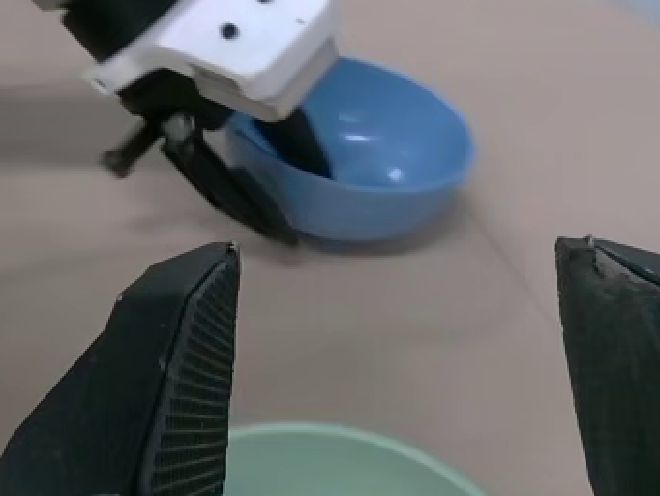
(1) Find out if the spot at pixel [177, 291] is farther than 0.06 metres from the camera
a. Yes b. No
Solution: a.
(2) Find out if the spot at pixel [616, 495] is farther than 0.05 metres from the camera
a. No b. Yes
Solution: b.
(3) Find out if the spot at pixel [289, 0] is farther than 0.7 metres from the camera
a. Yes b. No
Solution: b.
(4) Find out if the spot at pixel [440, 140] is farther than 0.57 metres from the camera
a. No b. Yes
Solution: a.
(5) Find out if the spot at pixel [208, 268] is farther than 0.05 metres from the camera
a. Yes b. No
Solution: a.
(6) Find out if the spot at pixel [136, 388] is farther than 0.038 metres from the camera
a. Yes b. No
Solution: a.
